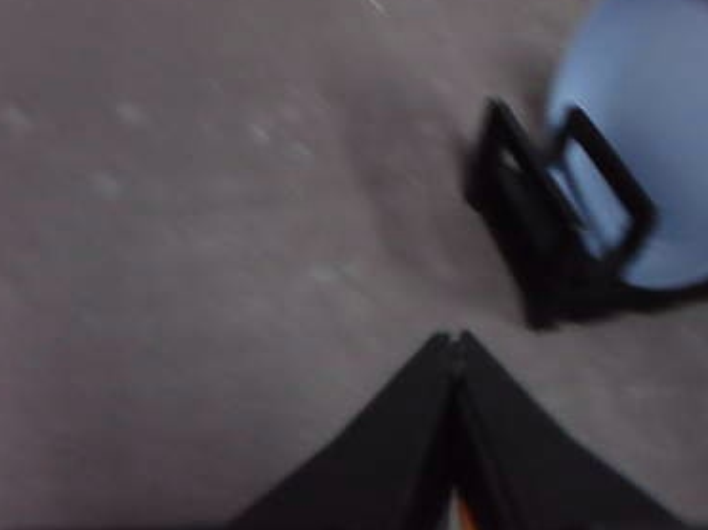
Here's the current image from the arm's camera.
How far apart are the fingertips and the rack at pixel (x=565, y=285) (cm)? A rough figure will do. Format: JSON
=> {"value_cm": 35}
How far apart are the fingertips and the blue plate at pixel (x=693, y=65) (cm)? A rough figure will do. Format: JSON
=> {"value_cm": 43}
